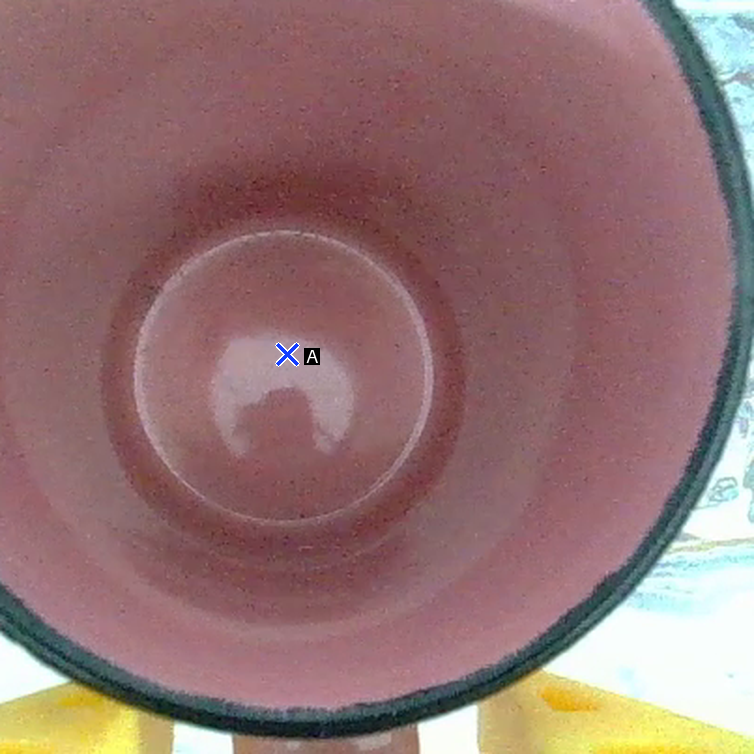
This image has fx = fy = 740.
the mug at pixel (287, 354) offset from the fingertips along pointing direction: 3.8 inches.
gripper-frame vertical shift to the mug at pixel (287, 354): Up: 0.5 inches.
